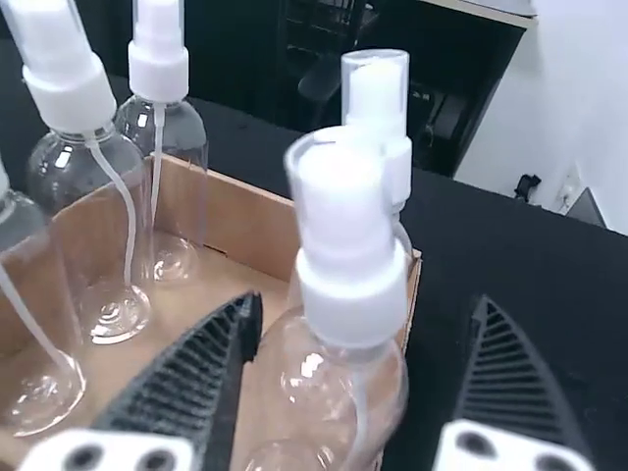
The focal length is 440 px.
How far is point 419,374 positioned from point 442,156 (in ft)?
5.608

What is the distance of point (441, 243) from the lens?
300 millimetres

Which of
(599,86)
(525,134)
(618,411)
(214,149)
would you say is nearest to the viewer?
(618,411)

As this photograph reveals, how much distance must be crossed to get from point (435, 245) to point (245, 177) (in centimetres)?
14.0

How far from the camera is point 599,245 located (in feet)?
1.080

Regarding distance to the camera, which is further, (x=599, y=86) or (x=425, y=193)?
(x=599, y=86)

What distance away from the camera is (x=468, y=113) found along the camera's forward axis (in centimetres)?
167.5

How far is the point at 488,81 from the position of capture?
5.249 feet

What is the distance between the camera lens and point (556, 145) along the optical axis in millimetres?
1557

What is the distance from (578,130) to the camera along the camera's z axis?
4.674 ft

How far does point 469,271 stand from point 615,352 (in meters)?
0.091

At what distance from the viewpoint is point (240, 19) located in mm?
596

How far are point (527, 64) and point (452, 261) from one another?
1.556m

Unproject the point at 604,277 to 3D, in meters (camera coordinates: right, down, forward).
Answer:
(0.203, 0.031, 0.304)

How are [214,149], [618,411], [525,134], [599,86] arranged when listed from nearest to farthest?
[618,411]
[214,149]
[599,86]
[525,134]

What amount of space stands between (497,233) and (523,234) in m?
0.021

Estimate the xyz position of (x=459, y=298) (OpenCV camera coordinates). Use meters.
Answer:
(0.091, 0.040, 0.266)

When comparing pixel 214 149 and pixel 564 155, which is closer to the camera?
pixel 214 149

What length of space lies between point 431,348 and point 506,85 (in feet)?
5.390

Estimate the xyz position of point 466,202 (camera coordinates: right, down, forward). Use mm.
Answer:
(123, -22, 342)

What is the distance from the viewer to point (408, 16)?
145.9 centimetres

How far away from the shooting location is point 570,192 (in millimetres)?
1428

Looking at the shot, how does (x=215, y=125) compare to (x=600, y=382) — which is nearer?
(x=600, y=382)
